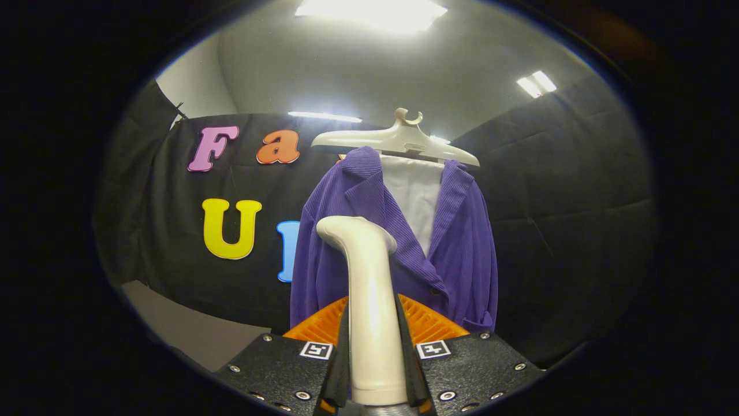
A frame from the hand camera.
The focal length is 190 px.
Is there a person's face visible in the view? No, there isn't.
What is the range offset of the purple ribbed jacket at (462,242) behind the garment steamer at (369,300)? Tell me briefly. Roughly 20.9 cm farther from the camera.
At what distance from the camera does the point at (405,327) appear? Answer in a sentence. The point at (405,327) sits about 8.8 cm away.
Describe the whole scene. A purple jacket with a white garment inside it hangs on a white hanger, and a gripper with orange parts holds a white object with a long handle in front of it. Behind them is black fabric with large colourful letters on the left. Bright lights shine from the ceiling.
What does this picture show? A gripper holds a white, curved-headed object in front of a purple jacket on a white hanger.
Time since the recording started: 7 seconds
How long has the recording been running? 7 seconds
